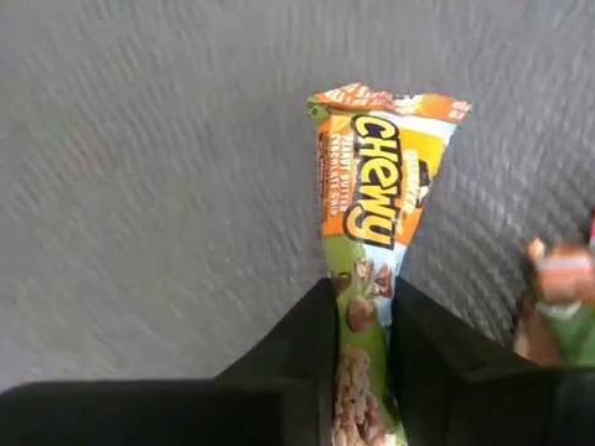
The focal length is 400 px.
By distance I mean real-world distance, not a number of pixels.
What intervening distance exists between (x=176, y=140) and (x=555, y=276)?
0.117 meters

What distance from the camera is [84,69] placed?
0.132 meters

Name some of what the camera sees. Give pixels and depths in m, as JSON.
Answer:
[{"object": "tan-and-green bar", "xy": [378, 200], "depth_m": 0.096}]

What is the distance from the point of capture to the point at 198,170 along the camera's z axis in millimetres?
127

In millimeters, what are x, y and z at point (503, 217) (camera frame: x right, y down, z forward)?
(61, -2, 116)

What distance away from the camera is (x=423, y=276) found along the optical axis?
11.7cm

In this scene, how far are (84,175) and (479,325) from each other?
13.0 centimetres

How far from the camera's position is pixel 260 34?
0.127 m

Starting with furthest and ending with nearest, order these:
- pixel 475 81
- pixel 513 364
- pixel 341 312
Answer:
1. pixel 475 81
2. pixel 341 312
3. pixel 513 364

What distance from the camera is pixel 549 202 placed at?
4.51 inches

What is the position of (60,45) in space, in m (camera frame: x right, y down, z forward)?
(-0.077, -0.058, 0.134)

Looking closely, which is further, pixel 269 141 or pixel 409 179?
pixel 269 141

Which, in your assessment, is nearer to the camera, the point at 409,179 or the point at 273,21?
the point at 409,179

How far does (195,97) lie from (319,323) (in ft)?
0.284

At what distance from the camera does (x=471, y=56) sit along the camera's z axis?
0.120m

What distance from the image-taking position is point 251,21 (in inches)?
5.02

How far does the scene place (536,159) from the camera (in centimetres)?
11.6
